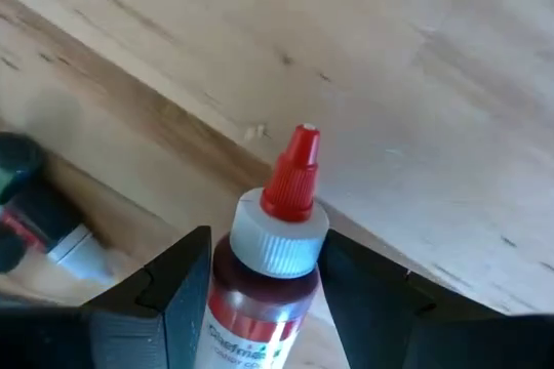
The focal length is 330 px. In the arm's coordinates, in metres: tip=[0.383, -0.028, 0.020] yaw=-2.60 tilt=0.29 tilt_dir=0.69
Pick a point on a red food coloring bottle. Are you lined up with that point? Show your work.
Red food coloring bottle: pixel (265, 297)
Where the gripper would land: (270, 244)
Error right in the picture ~ 0.003 m
Error up in the picture ~ -0.003 m
Picture right, in the arm's axes = (cos(yaw), sin(yaw)) = (cos(-2.60), sin(-2.60)) = (-0.857, -0.516)
Picture up, in the arm's axes = (-sin(yaw), cos(yaw)) = (0.516, -0.857)
Move = error right * picture right + error up * picture up = 0.003 * (-0.857, -0.516) + (-0.003) * (0.516, -0.857) = (-0.004, 0.001) m
Target = tip + move = (0.383, -0.028) + (-0.004, 0.001) = (0.379, -0.027) m
Distance to move = sqrt((-0.004)**2 + 0.001**2) = 0.004 m
Lined up (within 0.02 m)? 0.004 < 0.02, so yes
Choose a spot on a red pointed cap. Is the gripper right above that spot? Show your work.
Red pointed cap: pixel (294, 175)
Where the gripper would land: (270, 244)
Error right in the picture ~ 0.007 m
Error up in the picture ~ 0.029 m
Picture right, in the arm's axes = (cos(yaw), sin(yaw)) = (cos(-2.60), sin(-2.60)) = (-0.857, -0.516)
Picture up, in the arm's axes = (-sin(yaw), cos(yaw)) = (0.516, -0.857)
Move = error right * picture right + error up * picture up = 0.007 * (-0.857, -0.516) + 0.029 * (0.516, -0.857) = (0.009, -0.028) m
Target = tip + move = (0.383, -0.028) + (0.009, -0.028) = (0.392, -0.056) m
Distance to move = sqrt(0.009**2 + (-0.028)**2) = 0.029 m
Lined up (within 0.02 m)? 0.029 >= 0.02, so no
